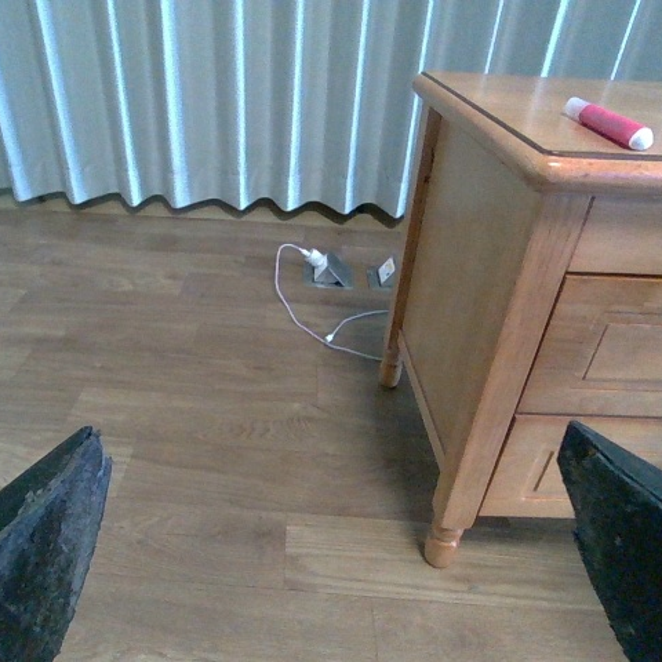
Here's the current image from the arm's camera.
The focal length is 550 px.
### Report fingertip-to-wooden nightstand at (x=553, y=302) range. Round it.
42 centimeters

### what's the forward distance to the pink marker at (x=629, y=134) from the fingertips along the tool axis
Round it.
34 centimeters

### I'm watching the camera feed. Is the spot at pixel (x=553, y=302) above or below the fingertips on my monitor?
above

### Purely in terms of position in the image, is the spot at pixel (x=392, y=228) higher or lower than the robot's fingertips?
higher

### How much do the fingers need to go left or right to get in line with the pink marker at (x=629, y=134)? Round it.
right: 25 centimeters

